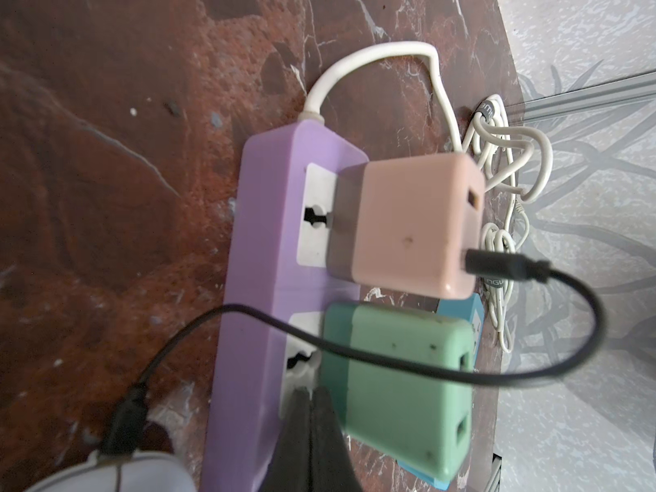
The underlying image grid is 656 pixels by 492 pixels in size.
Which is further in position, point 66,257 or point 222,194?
point 222,194

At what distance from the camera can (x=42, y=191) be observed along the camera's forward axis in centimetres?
6.6

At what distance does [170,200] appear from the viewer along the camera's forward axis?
9.0 centimetres

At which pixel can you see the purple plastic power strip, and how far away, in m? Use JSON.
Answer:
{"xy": [260, 238], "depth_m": 0.094}

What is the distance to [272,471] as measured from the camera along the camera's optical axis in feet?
0.20

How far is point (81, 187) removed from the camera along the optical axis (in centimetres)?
7.2

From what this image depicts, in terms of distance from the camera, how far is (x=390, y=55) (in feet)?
0.59

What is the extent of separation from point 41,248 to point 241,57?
9.0cm

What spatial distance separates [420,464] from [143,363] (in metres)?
0.09

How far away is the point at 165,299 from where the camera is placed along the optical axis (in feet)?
0.30

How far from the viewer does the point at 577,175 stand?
24.15 inches

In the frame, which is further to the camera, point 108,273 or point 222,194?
point 222,194

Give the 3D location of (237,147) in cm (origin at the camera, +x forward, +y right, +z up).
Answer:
(10.7, -3.6, 3.6)

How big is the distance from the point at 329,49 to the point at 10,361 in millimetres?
167

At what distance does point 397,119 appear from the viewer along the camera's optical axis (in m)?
0.20

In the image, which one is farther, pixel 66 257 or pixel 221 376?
pixel 221 376

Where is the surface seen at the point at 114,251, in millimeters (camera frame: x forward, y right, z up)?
(79, -64, -1)

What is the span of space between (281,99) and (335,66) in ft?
0.12
